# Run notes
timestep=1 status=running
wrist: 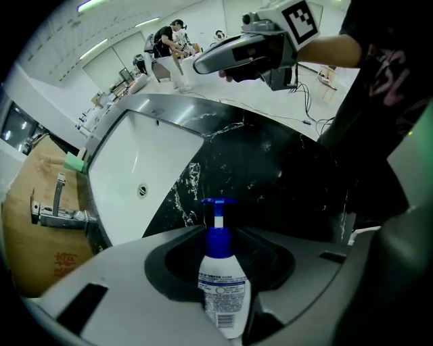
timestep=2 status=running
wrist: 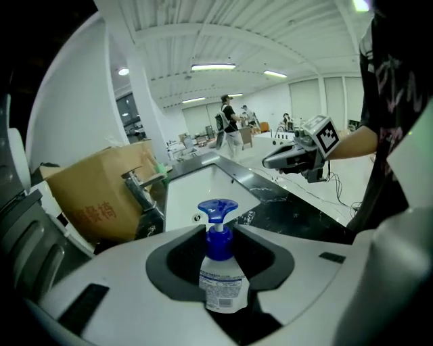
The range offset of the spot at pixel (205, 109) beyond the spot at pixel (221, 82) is 152.8 cm.
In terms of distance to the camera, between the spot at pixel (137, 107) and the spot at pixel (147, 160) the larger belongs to the spot at pixel (137, 107).
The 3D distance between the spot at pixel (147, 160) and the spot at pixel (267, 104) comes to 573.8 cm.
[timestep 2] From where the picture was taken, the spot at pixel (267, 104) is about 416.8 cm away.
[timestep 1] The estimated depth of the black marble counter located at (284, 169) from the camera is 12.8 cm.
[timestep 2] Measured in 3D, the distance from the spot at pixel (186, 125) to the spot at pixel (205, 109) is 133.0 cm.
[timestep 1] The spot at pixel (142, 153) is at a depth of 32.5 cm.
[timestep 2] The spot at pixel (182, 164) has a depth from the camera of 79.9 cm.
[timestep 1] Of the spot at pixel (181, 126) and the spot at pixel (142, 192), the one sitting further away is the spot at pixel (142, 192).
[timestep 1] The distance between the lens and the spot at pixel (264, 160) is 13.6 cm.
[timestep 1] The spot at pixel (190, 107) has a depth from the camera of 20.0 cm.
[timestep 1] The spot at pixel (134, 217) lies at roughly 30.1 cm from the camera.
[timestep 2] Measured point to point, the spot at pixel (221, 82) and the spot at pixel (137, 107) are 371.2 cm apart.
